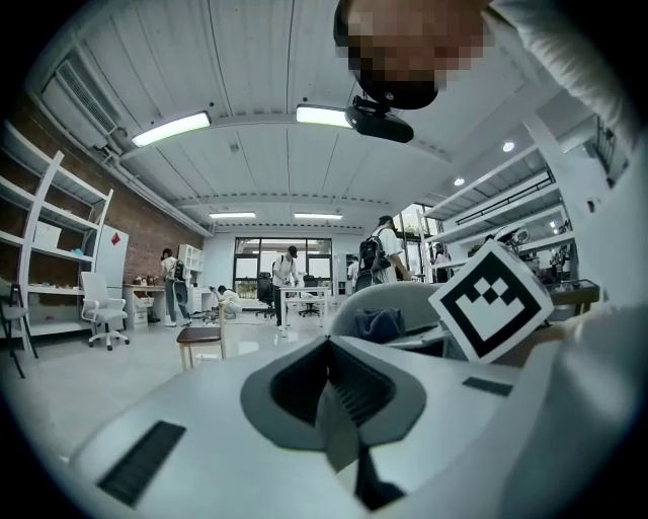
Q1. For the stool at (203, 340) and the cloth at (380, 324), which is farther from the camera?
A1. stool

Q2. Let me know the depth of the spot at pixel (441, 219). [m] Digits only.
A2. 2.296

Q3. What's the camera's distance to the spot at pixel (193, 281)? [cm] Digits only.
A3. 386.3

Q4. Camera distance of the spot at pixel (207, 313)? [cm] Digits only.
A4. 312.9

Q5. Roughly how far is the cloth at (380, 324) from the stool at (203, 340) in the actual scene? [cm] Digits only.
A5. 125.7

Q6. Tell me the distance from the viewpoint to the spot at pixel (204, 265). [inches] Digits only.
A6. 166.1

